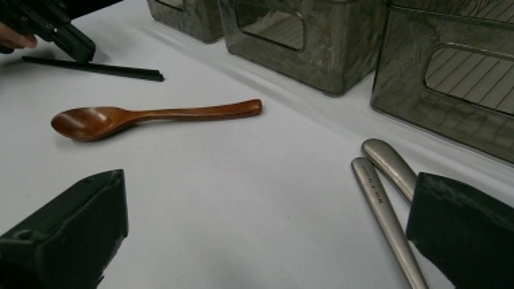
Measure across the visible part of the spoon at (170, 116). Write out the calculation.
Actual size ≈ 17.9 cm
Endpoints: (53, 127), (262, 108)
Apparent size = √((262 - 53)² + (127 - 108)²) = 210 px
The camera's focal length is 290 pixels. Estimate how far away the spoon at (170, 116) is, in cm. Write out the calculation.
Depth = focal length × actual size / apparent size = 290 × 17.9 / 210 = 24.7 cm
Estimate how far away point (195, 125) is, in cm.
24.6
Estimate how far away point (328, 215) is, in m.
0.168
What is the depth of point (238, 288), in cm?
14.9
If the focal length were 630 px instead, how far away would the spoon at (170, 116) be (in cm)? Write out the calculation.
Depth = focal length × actual size / apparent size = 630 × 17.9 / 210 = 53.7 cm
